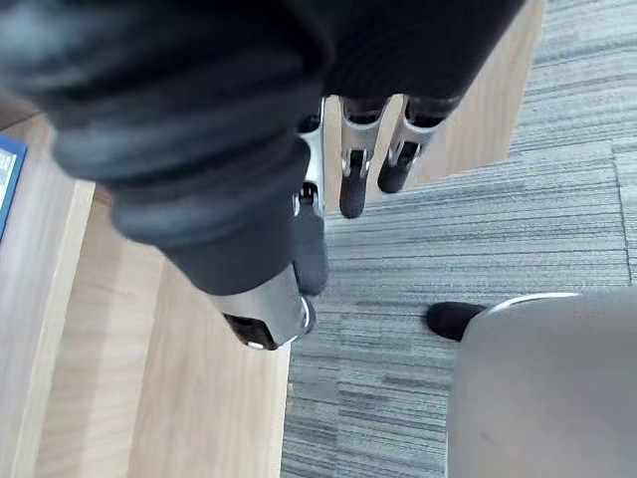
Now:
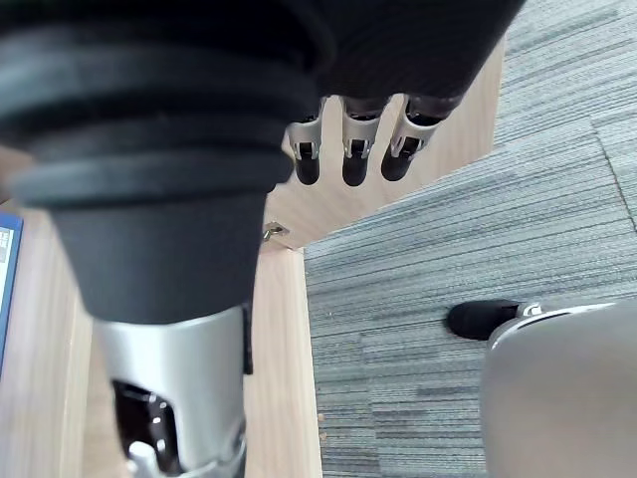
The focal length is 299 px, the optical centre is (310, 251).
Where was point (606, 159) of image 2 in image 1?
[617, 187]
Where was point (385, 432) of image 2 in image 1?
[347, 411]
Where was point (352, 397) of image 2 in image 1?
[322, 374]
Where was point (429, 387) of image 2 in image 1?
[396, 377]
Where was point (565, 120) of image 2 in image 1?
[587, 140]
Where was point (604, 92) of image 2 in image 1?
[632, 118]
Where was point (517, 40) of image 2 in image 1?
[556, 47]
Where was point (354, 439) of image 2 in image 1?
[317, 412]
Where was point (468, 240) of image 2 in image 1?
[463, 243]
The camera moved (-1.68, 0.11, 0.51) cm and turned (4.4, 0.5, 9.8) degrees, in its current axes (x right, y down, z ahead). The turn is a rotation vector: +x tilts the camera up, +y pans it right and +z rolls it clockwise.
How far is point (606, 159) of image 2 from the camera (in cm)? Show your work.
In image 1: (617, 187)
Lens distortion: too large to triangulate
Estimated depth ≈ 50.4 cm
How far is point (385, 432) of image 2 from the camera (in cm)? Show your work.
In image 1: (347, 411)
Lens distortion: small
Corrected for the turn = (347, 411) rotated by (-4.4, -0.5, -9.8) degrees = (376, 433)
Parallax in x = 376 − 385 = -9 px, too small to triangulate
Estimated depth ≈ 55.6 cm
